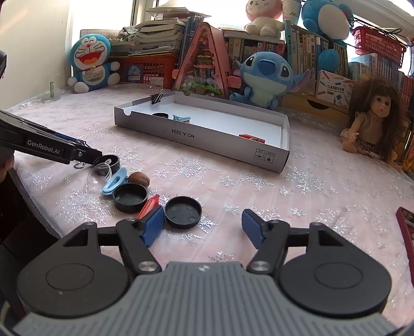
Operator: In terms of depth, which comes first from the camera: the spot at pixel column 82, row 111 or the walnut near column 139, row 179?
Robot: Closer: the walnut near column 139, row 179
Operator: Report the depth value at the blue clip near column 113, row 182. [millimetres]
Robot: Looks like 183 millimetres.
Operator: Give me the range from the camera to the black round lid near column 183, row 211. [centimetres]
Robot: Somewhere near 17.0 centimetres.
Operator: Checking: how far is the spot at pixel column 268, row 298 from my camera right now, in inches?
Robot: The camera is 1.6 inches from the spot at pixel column 268, row 298.
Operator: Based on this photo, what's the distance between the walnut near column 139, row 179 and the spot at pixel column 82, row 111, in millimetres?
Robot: About 349 millimetres apart.
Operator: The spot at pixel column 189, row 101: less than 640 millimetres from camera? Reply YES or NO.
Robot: YES
